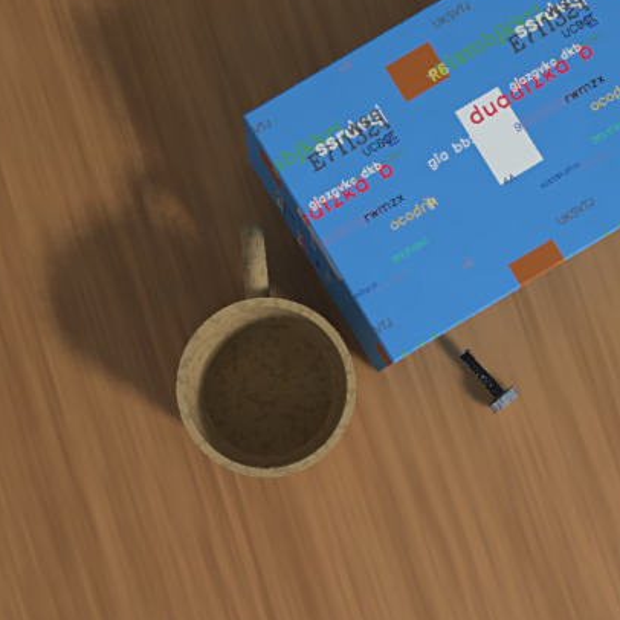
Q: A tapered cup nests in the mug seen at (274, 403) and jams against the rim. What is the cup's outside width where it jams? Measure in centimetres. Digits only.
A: 6.5
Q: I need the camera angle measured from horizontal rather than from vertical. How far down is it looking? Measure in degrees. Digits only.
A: 84
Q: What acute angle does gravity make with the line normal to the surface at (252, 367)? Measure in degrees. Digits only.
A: 0
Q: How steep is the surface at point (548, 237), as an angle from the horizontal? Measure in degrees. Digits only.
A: 0
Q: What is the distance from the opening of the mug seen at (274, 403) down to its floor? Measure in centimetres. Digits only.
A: 5.6
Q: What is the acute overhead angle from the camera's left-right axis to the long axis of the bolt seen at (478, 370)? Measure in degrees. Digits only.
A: 50
